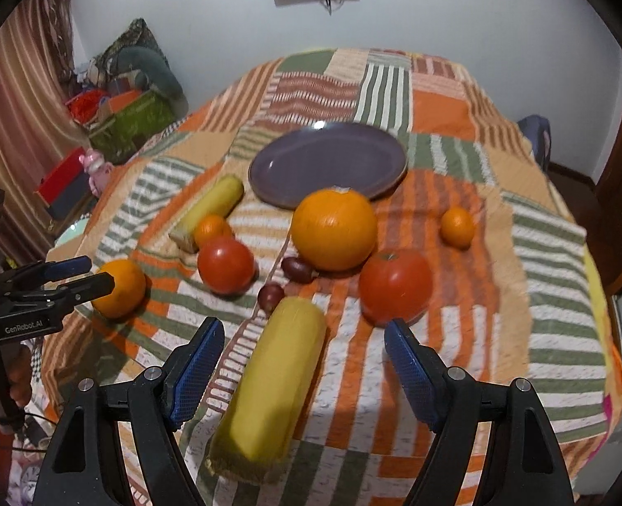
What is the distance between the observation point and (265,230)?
238 mm

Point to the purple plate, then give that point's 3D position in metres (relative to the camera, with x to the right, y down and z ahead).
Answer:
(281, 173), at (-0.034, -0.095, 0.292)

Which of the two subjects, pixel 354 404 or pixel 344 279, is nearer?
pixel 354 404

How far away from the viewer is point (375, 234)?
0.18 m

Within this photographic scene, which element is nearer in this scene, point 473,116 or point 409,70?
point 473,116

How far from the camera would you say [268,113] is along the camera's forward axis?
0.44 metres

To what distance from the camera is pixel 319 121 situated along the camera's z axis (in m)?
0.41

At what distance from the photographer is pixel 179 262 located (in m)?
0.23

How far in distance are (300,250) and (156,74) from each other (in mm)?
1606

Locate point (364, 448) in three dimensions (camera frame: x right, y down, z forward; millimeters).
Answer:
(28, 96, 97)

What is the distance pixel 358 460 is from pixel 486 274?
0.17 metres

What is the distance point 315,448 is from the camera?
10.0 centimetres

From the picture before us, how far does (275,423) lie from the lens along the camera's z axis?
94mm

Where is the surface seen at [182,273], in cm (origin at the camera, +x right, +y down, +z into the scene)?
(-12.0, 1.8, 21.6)

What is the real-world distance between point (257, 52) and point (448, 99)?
1.15m

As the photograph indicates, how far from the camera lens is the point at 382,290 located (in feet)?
0.47

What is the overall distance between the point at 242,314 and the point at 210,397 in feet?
0.23

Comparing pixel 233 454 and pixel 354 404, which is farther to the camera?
pixel 354 404
